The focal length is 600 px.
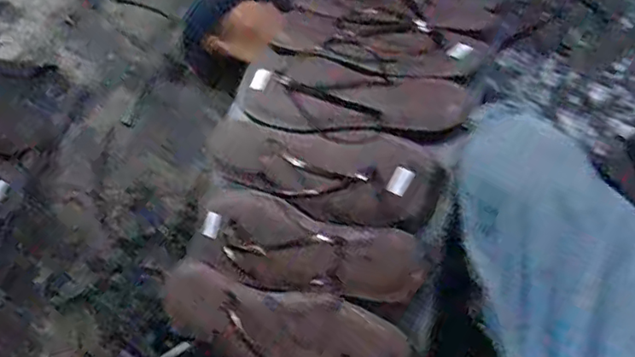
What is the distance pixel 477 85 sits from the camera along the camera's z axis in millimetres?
566

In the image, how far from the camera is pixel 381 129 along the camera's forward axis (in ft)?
1.800

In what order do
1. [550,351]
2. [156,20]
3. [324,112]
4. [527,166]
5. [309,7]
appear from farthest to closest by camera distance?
1. [156,20]
2. [309,7]
3. [324,112]
4. [527,166]
5. [550,351]

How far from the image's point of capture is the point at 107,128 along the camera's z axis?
73.6 cm

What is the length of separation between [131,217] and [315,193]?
0.851 feet

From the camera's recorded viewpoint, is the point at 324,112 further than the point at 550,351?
Yes

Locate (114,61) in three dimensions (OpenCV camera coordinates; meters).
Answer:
(-0.263, -0.151, 0.773)

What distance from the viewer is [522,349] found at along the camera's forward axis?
453 millimetres

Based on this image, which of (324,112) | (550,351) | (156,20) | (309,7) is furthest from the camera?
(156,20)

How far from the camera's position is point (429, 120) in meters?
0.546

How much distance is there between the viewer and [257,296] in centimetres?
55.9

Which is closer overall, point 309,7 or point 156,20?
point 309,7

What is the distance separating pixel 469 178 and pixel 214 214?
25.4 cm

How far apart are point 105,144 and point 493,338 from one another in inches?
19.81

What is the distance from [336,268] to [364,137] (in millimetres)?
122

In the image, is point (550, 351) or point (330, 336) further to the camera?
point (330, 336)

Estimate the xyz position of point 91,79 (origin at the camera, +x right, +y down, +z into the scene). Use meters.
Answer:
(-0.290, -0.127, 0.765)

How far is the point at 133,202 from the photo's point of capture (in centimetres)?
69.6

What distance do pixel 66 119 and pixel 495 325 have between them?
1.843ft

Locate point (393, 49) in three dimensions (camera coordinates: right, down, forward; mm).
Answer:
(75, -127, 589)

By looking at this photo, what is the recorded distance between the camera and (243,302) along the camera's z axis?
564 mm

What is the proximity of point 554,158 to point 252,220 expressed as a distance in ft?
0.918

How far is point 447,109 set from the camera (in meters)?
0.546
